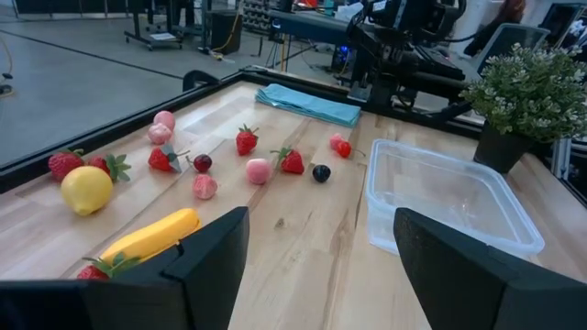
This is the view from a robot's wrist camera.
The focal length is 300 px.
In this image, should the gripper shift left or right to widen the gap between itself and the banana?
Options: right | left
right
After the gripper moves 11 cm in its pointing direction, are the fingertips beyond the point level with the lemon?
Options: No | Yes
No
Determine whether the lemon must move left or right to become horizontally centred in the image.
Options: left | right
right
